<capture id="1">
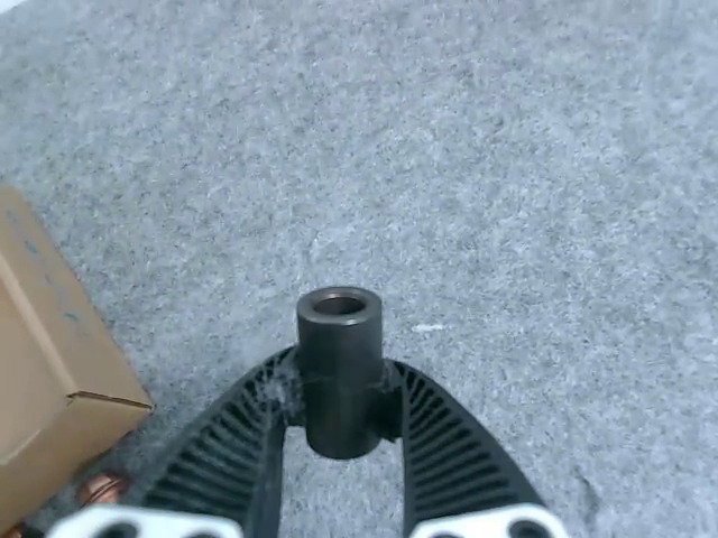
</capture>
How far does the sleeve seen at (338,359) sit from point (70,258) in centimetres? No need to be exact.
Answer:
21cm
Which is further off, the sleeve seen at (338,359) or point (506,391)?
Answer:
point (506,391)
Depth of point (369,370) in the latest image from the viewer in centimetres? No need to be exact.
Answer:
11cm
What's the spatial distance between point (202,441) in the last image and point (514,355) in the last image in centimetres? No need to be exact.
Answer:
15cm
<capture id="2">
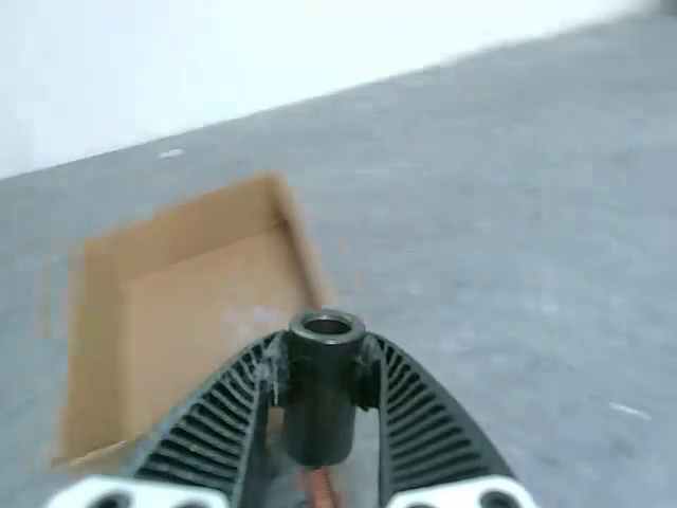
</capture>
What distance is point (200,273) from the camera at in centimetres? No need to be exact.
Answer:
35cm
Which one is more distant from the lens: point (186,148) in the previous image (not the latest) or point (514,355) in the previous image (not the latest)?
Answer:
point (186,148) in the previous image (not the latest)
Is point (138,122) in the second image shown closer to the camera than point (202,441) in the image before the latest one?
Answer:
no
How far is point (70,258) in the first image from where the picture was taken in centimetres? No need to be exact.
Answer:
26cm
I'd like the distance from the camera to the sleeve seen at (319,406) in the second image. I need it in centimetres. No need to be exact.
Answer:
12cm
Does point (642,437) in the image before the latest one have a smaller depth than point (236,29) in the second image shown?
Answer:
yes
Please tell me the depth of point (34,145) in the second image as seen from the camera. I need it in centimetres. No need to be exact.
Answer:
47cm
